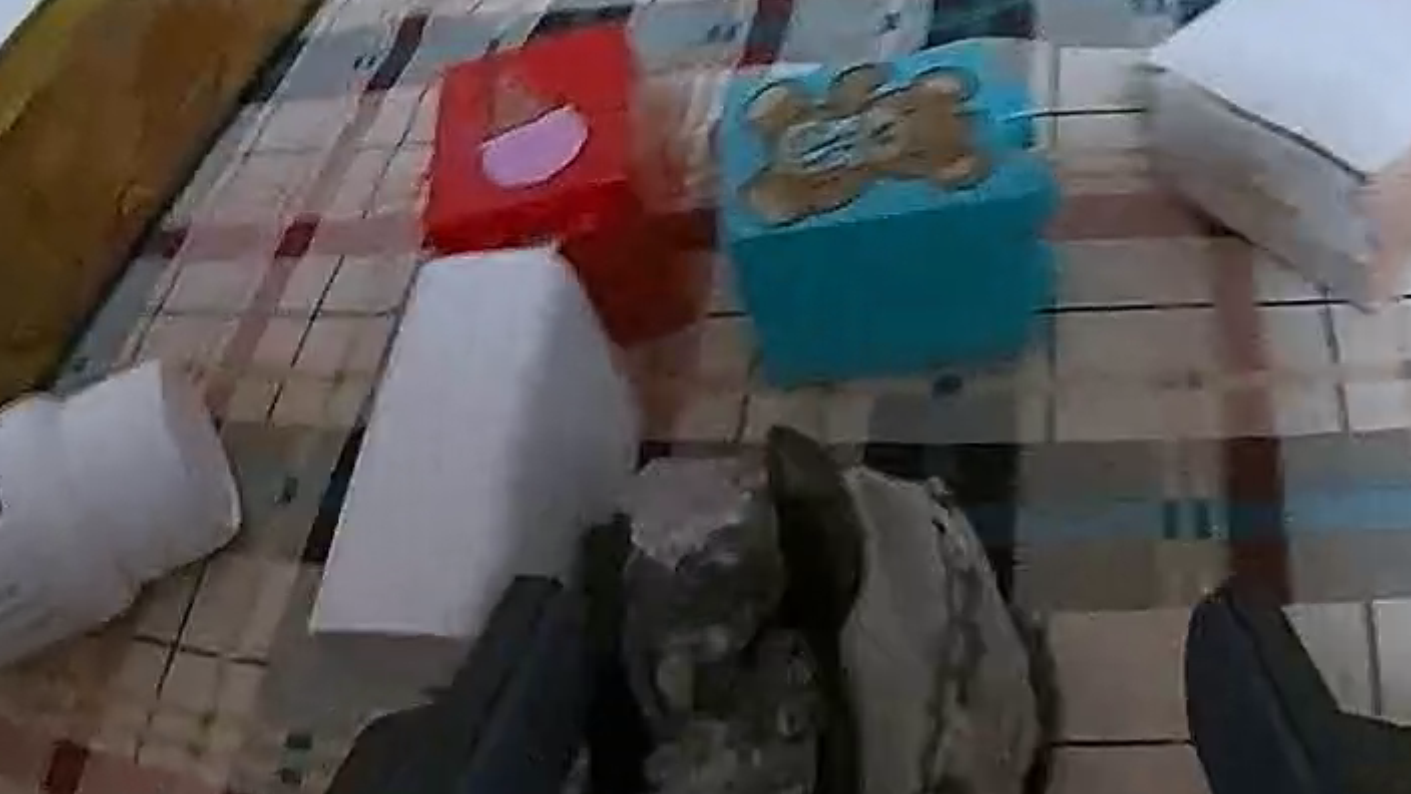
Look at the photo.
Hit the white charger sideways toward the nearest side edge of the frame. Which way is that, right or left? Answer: Left.
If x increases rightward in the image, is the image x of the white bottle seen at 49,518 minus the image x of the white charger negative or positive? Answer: Negative.
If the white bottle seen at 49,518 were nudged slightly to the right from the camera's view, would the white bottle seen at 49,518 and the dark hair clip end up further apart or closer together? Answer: Closer together.
